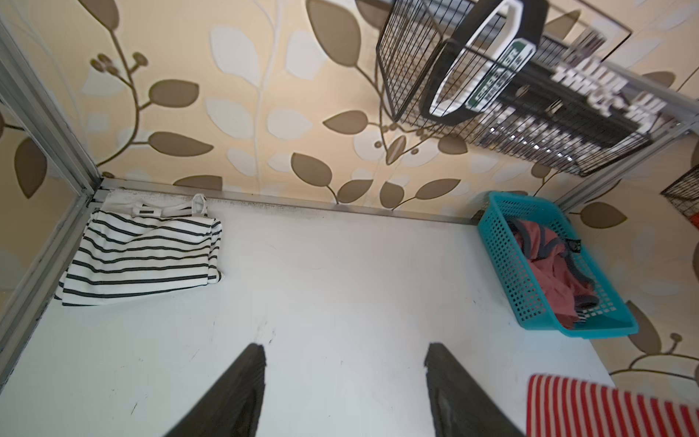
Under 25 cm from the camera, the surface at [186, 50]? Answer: no
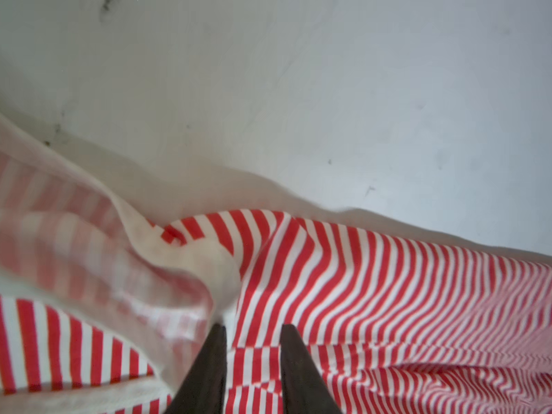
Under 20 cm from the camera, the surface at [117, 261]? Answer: yes
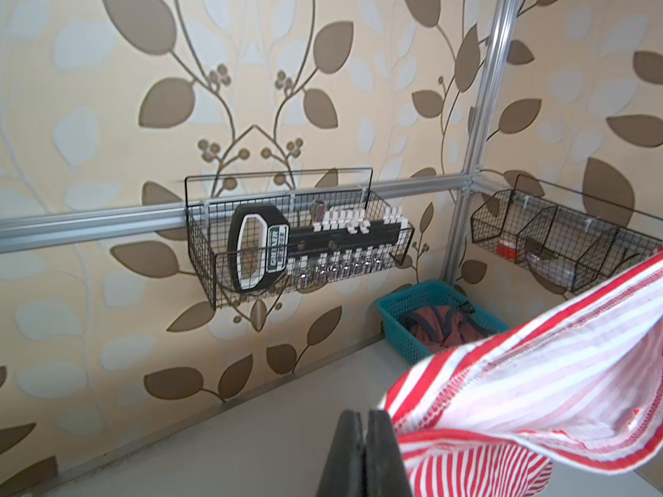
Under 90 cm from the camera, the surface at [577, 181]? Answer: yes
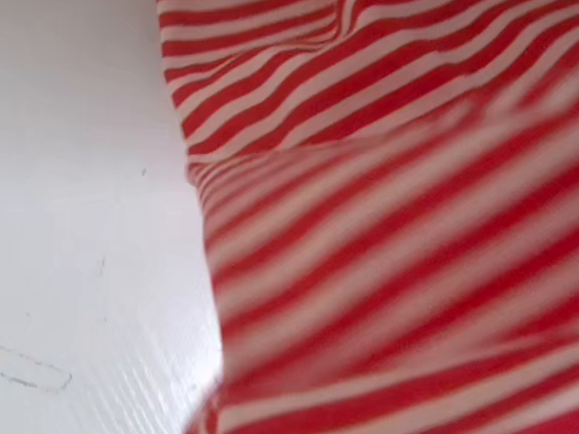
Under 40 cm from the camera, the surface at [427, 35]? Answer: yes
